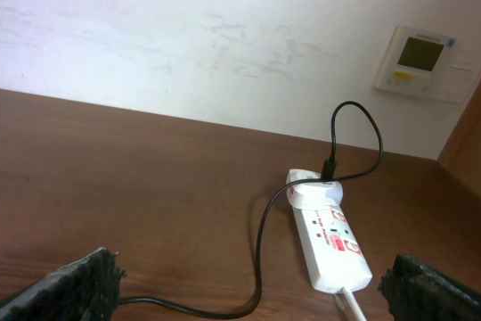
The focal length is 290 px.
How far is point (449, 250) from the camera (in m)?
0.41
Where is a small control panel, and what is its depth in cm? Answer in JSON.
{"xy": [422, 58], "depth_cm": 59.5}
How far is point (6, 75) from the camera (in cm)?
54.3
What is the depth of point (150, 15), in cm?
51.5
